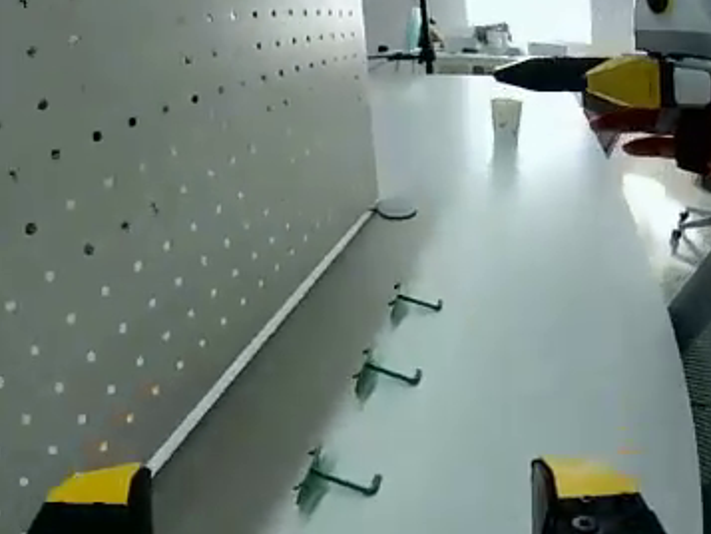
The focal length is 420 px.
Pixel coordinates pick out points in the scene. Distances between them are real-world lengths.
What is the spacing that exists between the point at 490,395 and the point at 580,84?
230 millimetres

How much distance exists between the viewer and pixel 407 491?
8.74 inches

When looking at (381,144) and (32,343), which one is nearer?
(32,343)

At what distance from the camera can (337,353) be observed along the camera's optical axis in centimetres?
33.0

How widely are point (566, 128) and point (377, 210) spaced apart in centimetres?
64.6

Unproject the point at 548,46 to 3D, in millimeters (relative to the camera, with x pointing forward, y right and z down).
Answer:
(2787, 1561, -1754)

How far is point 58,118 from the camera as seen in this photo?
0.15 m

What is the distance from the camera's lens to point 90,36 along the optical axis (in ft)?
0.51

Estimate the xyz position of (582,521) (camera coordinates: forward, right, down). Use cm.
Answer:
(7.0, 5.0, 5.5)

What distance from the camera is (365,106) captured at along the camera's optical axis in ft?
1.59

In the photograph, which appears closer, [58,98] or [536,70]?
[58,98]

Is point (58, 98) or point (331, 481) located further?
point (331, 481)

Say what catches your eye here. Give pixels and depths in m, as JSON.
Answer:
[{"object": "white table", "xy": [528, 361], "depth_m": 0.299}]

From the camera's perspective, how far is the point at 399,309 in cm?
37.1

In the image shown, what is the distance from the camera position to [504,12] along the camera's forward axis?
4420 mm

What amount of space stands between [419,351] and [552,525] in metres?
0.25

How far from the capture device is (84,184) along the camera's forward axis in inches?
6.83

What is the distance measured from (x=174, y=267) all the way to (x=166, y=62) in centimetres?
12.5
